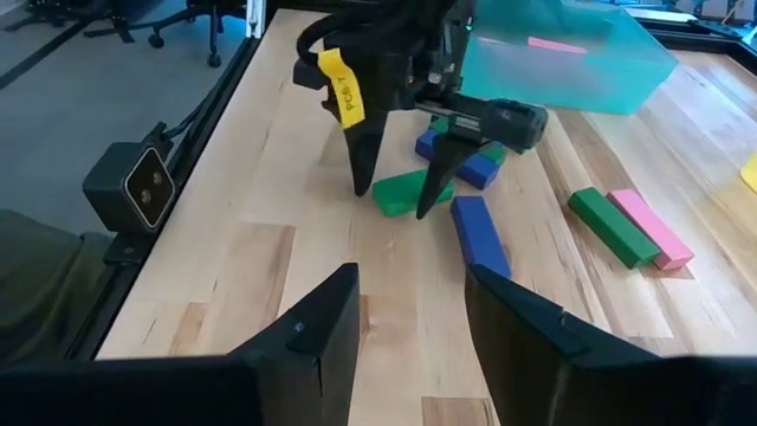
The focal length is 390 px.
- Would a block dropped immediately to the image-right of the green block at pixel [634, 249] crowd the space between the green block at pixel [634, 249] and the blue block at pixel [477, 231]?
= no
- If a robot sorting these two by position mixed up its rule and ordered them left-to-right instead of right-to-left, which comes first, the blue block at pixel [477, 231] or the green block at pixel [634, 249]?
= the blue block
